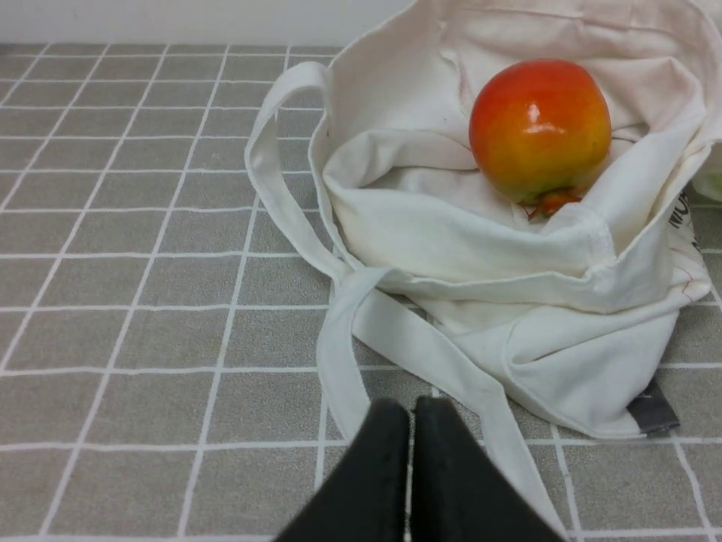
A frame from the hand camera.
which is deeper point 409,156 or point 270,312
point 409,156

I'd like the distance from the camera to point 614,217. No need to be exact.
roughly 252 mm

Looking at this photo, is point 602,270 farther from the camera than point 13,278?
nope

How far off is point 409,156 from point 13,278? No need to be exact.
roughly 206 mm

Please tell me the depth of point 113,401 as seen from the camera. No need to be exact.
roughly 282 mm

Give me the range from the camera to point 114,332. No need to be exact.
roughly 310 mm

